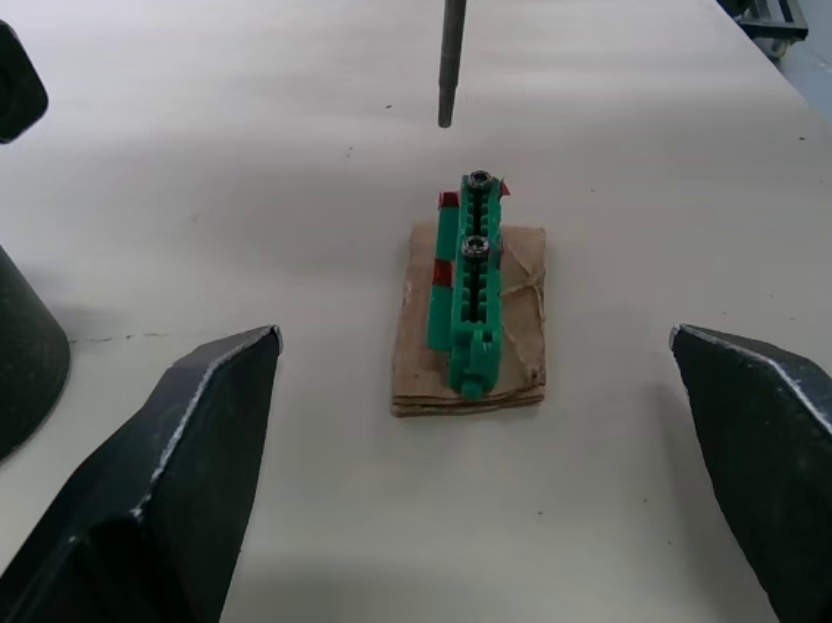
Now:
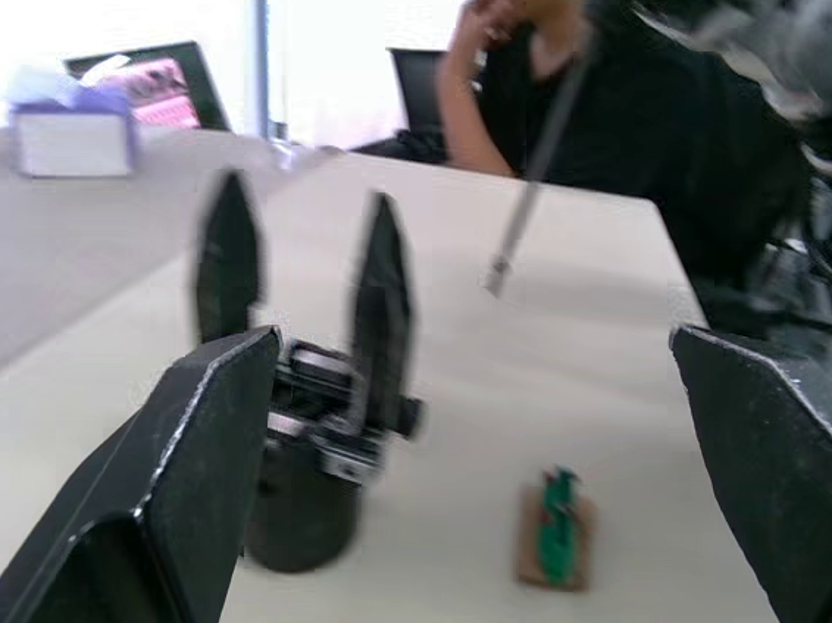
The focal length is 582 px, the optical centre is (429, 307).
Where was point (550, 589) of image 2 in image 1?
[466, 412]
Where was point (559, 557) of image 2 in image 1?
[476, 347]
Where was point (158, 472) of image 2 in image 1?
on the gripper
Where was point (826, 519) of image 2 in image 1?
on the gripper
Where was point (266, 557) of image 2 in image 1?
out of view
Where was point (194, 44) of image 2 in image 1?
out of view
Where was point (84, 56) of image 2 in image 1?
out of view
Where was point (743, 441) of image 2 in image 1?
on the gripper
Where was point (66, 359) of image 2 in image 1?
out of view
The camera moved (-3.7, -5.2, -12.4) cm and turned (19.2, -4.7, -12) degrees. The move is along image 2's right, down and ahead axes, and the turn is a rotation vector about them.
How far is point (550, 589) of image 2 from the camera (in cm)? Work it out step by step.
Same point in image 1: (466, 412)
Lens distortion: small
With the camera's turn undone = (466, 412) rotated by (-19.2, 4.7, 12) degrees = (474, 648)
Disparity in x = 474 - 550 = -76 px
Pixels from centre = 474 - 429 = 45 px
Depth = (focal length * move right - pixels from centre * move ahead) / disparity = (582 * (-3.7) - 45 * (-12.4)) / (-76) = (-2153.4 - (-558)) / (-76) = -1595.4 / (-76) = 21.0 cm
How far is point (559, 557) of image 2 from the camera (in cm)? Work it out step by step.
Same point in image 1: (476, 347)
Lens distortion: small
With the camera's turn undone = (476, 347) rotated by (-19.2, 4.7, 12) degrees = (499, 571)
Disparity in x = 499 - 559 = -60 px
Pixels from centre = 499 - 429 = 70 px
Depth = (focal length * move right - pixels from centre * move ahead) / disparity = (582 * (-3.7) - 70 * (-12.4)) / (-60) = (-2153.4 - (-868)) / (-60) = -1285.4 / (-60) = 21.4 cm
